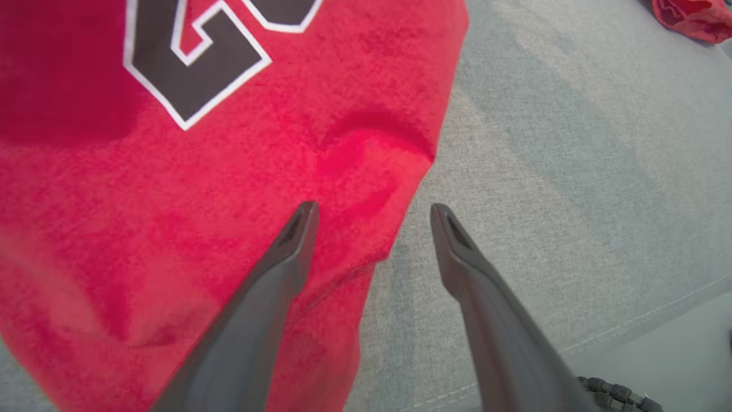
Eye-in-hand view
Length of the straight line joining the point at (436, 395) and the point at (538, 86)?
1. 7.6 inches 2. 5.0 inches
1

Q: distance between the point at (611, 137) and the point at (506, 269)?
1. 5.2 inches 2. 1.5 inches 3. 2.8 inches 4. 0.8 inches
1

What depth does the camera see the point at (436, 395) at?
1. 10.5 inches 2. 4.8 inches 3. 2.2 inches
2

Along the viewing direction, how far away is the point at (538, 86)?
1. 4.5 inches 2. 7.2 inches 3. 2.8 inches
2

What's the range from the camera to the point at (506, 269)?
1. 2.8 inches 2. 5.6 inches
2

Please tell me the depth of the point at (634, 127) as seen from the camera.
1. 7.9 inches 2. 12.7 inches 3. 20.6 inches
1

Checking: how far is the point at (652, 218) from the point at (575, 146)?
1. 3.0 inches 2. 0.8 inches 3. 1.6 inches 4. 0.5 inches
1

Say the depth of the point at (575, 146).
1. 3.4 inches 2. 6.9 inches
2

